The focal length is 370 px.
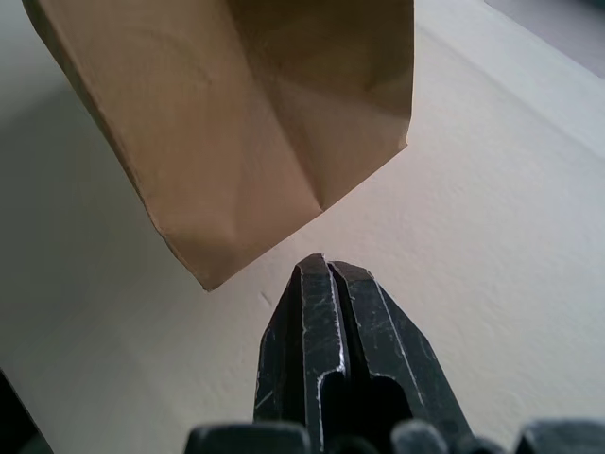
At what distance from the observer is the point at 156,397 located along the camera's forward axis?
0.160 meters

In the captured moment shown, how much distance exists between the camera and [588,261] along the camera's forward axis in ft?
0.620

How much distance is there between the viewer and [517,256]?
0.188 meters

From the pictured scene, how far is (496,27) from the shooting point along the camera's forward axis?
0.243 m

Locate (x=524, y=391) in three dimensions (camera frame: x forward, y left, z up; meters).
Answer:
(0.166, -0.102, -0.074)

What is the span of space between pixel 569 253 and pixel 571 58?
0.448ft

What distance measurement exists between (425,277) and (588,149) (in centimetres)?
13.1

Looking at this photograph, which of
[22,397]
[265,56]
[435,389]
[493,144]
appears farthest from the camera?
[493,144]

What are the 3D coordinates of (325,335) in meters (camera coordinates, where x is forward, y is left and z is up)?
(0.065, -0.005, -0.019)

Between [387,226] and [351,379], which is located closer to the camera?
[351,379]

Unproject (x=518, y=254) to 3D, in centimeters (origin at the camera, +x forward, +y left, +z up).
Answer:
(18.8, -11.2, -1.4)

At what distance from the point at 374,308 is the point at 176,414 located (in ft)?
0.419

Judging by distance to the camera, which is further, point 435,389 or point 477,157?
point 477,157

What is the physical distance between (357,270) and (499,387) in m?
0.129

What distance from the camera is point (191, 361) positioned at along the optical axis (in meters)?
0.163

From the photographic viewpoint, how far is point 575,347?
0.569 feet

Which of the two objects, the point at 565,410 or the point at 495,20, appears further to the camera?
the point at 495,20

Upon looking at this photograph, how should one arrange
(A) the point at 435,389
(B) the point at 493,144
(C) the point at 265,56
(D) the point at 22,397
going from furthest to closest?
(B) the point at 493,144
(D) the point at 22,397
(C) the point at 265,56
(A) the point at 435,389

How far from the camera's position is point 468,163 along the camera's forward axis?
207mm

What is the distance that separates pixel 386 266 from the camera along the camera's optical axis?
183mm

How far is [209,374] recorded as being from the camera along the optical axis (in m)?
0.162

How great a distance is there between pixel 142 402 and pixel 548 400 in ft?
0.590

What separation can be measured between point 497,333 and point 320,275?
0.135 meters
